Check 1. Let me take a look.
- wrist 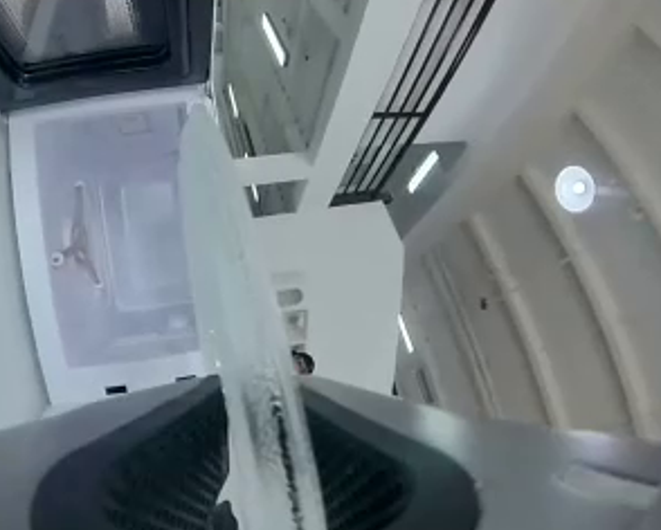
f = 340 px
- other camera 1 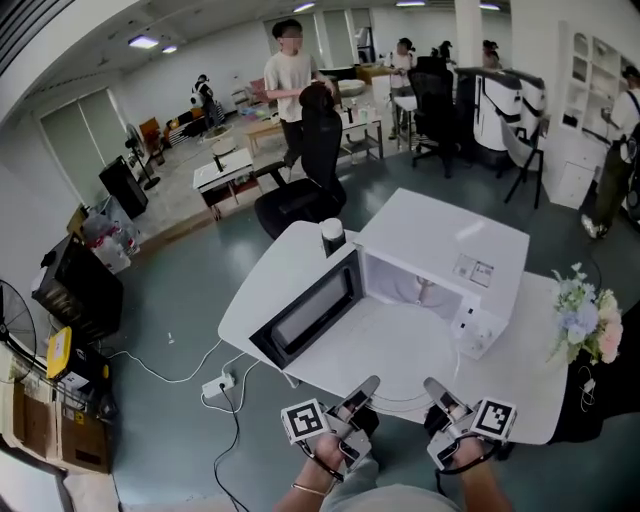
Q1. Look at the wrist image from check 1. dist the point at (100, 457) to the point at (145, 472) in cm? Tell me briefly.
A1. Close to 1.3 centimetres.

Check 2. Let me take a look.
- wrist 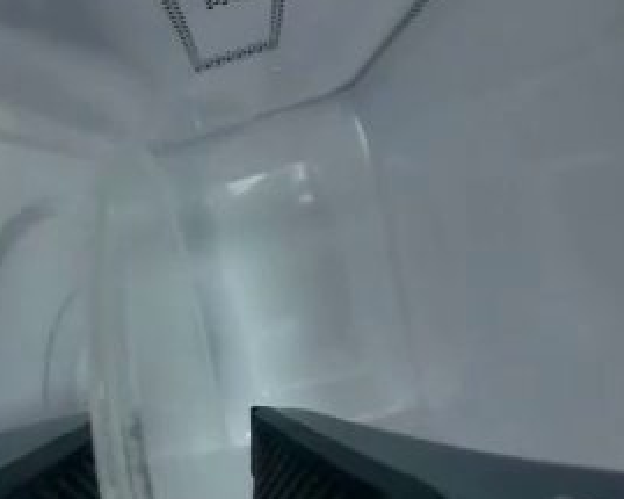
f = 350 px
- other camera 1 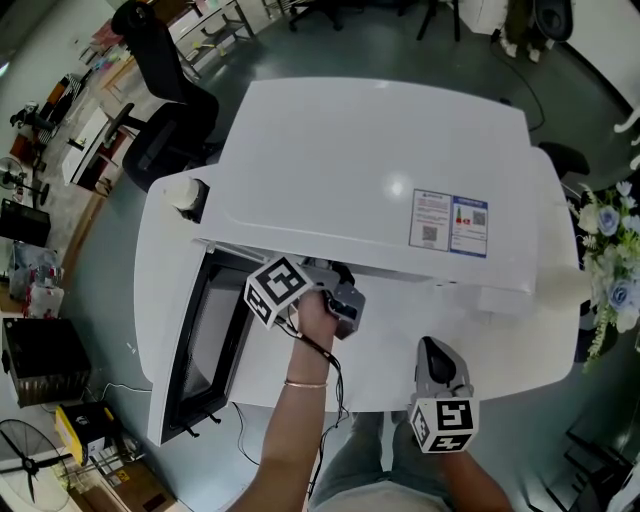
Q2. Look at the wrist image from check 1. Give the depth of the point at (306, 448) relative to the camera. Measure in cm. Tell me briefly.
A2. Roughly 9.8 centimetres from the viewpoint.

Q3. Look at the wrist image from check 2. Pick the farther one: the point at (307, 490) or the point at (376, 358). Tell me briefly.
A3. The point at (376, 358) is more distant.

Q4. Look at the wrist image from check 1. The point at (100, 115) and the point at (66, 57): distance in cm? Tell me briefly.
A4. 8.5 centimetres or so.

